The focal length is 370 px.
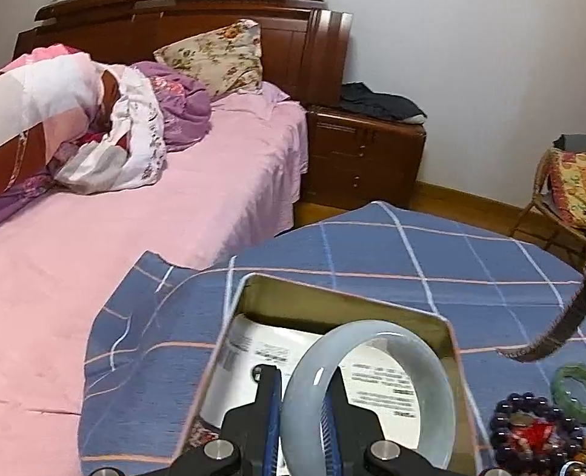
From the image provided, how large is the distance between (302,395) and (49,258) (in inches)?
24.06

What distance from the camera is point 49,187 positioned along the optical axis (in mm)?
752

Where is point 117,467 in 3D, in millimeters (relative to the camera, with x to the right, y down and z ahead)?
(-101, 126, 164)

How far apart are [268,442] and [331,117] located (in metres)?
1.622

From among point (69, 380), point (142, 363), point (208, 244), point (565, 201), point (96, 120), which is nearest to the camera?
point (142, 363)

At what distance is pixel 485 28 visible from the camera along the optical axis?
5.170 feet

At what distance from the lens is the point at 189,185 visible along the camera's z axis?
0.840 metres

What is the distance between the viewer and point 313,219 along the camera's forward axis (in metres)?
1.668

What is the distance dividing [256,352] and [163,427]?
8.4 cm

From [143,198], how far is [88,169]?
159mm

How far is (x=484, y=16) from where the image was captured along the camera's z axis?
1542 mm

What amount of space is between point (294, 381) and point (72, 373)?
0.392 m

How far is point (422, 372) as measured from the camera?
131 mm

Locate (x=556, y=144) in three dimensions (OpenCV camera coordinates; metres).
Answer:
(1.147, -0.449, 1.314)

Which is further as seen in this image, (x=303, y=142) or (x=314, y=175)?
(x=314, y=175)

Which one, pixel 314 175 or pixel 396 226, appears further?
pixel 314 175

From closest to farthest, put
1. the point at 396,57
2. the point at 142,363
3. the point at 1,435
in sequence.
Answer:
the point at 142,363 → the point at 1,435 → the point at 396,57

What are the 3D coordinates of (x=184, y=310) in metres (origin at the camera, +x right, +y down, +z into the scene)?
(-0.085, 0.055, 0.280)

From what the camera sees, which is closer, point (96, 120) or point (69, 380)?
point (69, 380)

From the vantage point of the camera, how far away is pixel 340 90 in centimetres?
175.8

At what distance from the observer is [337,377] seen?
10.7 cm

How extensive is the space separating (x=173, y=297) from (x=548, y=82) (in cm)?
224.9

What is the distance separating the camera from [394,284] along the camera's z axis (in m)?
0.340
